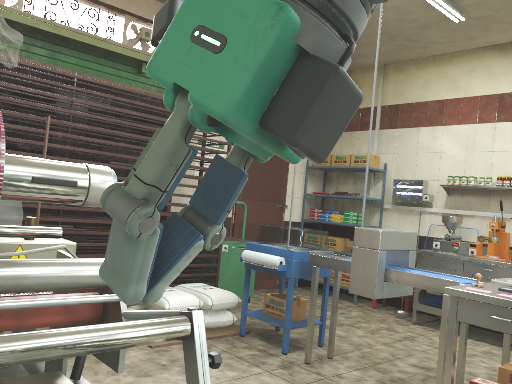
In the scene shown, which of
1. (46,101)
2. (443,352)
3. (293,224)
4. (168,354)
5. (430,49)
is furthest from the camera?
(293,224)

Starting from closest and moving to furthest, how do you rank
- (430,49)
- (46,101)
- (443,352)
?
(443,352), (46,101), (430,49)

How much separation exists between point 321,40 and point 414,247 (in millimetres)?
3520

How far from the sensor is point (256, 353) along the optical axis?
3807mm

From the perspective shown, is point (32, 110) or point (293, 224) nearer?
point (32, 110)

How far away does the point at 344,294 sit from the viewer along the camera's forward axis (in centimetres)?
696.1

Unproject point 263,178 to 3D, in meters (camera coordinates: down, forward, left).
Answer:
(-0.188, 6.542, -0.104)

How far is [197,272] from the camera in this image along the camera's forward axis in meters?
5.583

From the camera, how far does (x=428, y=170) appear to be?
6.159 metres

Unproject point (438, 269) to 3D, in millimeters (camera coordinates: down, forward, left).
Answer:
(862, 5228, -2029)

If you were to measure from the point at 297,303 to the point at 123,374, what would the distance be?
160.6cm

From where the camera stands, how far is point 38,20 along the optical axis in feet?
14.306

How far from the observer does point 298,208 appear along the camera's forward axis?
709.3cm

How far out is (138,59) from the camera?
507.1 centimetres

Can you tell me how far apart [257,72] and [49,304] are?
696mm

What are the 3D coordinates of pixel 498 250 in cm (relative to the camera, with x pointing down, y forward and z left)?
(63.6, 511.6, -263.8)

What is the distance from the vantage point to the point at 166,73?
0.629 ft

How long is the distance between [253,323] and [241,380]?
1.562 meters

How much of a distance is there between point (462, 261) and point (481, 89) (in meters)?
2.186

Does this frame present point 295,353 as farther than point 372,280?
Yes

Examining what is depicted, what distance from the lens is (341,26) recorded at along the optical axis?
191 mm

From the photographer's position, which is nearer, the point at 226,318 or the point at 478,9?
the point at 226,318

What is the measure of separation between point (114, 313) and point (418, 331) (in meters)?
4.868
